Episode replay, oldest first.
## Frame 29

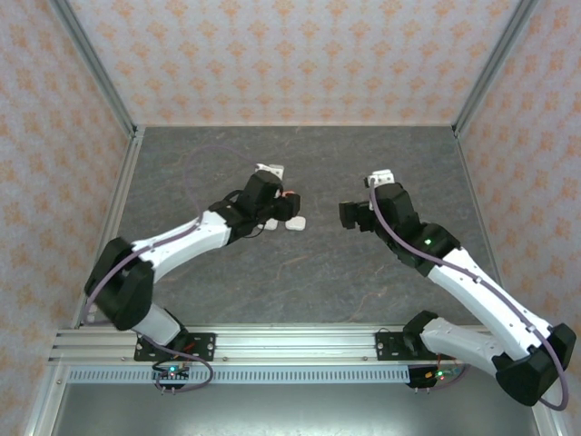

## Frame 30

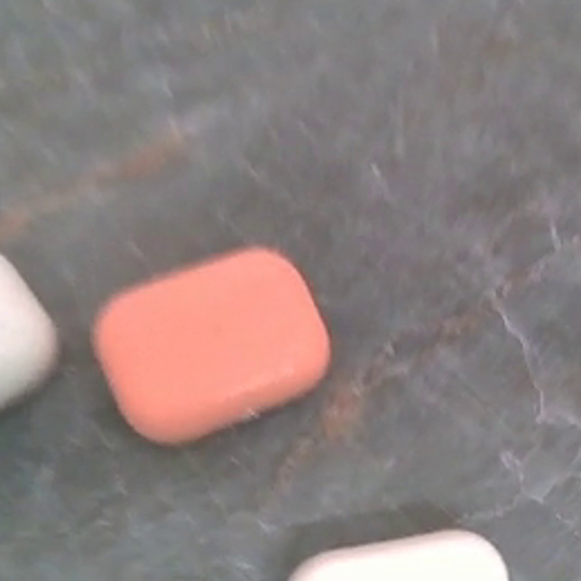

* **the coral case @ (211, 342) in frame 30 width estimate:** 58 millimetres
